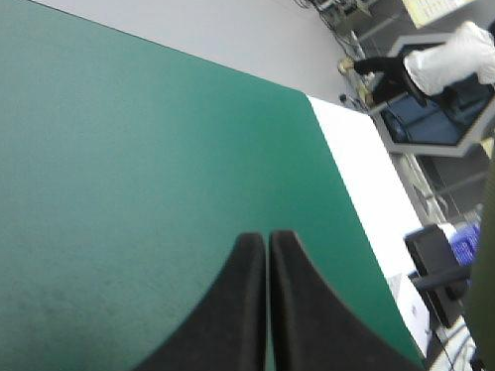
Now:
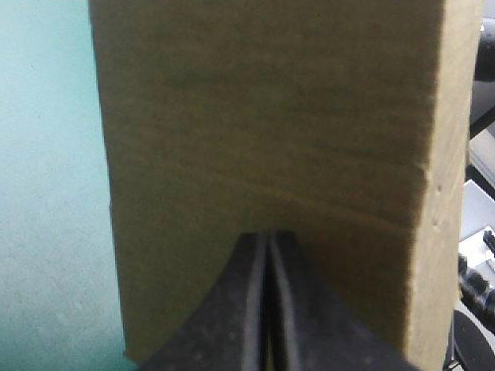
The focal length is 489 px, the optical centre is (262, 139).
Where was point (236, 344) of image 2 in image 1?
on the gripper
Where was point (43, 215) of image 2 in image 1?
hidden
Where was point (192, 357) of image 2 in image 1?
on the gripper
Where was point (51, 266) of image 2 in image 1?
hidden
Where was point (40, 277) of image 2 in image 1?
hidden
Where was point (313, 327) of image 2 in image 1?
on the gripper
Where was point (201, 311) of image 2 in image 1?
on the gripper
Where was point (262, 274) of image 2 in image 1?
on the gripper
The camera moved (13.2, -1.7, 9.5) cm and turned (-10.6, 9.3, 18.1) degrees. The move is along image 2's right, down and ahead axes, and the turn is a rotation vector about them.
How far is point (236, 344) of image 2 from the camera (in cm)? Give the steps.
In image 1: it moves with the camera, so can't triangulate
Depth by eye: about 7.2 cm
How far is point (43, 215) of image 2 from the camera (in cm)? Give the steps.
In image 1: hidden, so can't triangulate
Depth by eye: about 50.9 cm
